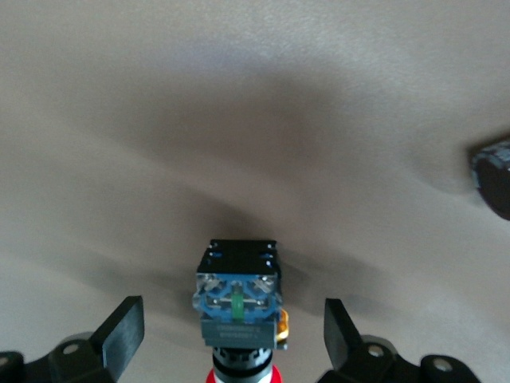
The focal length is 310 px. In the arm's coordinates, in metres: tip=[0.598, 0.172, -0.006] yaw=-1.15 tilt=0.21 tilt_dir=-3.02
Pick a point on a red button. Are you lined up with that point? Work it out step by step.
Red button: at (237, 306)
Spot straight below the gripper: (236, 305)
Offset right in the image: about 0.005 m
Offset up in the image: about 0.023 m
Image right, in the arm's axes = (cos(yaw), sin(yaw)) = (cos(-1.15), sin(-1.15)) = (0.408, -0.913)
Image up, in the arm's axes = (-sin(yaw), cos(yaw)) = (0.913, 0.408)
Move = offset right * image right + offset up * image up = 0.005 * (0.408, -0.913) + 0.023 * (0.913, 0.408) = (0.023, 0.005) m
Goal = tip + move = (0.598, 0.172) + (0.023, 0.005) = (0.621, 0.177) m
Length of the move = sqrt(0.023^2 + 0.005^2) = 0.024 m
Lined up (within 0.02 m)? 0.024 >= 0.02, so no
